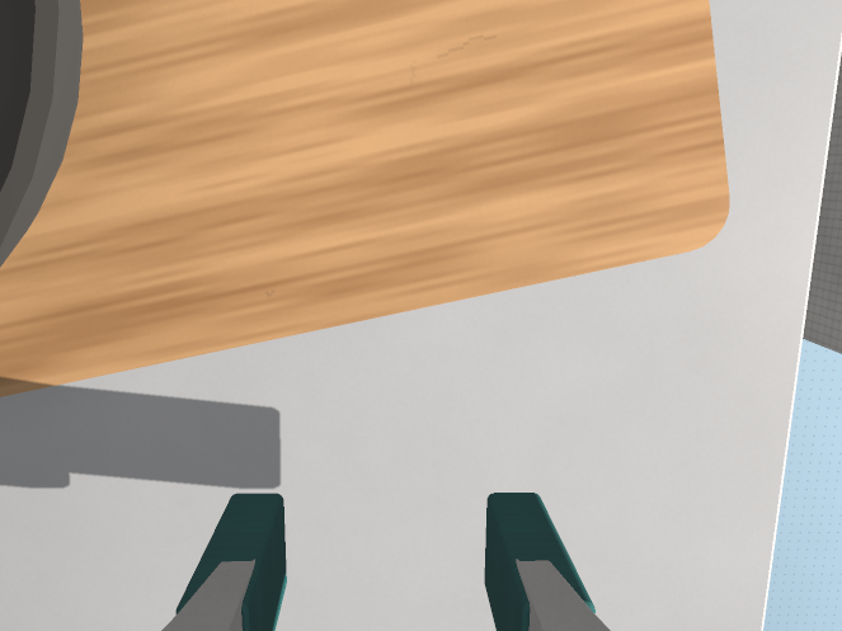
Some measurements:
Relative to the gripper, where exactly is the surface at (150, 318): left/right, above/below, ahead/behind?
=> Left by 2.0 inches / up by 1.4 inches / forward by 1.0 inches.
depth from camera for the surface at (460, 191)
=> 4.7 inches.
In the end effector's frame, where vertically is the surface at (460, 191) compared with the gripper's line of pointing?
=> Up by 2.5 inches.
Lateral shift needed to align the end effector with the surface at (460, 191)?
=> Right by 0.6 inches.
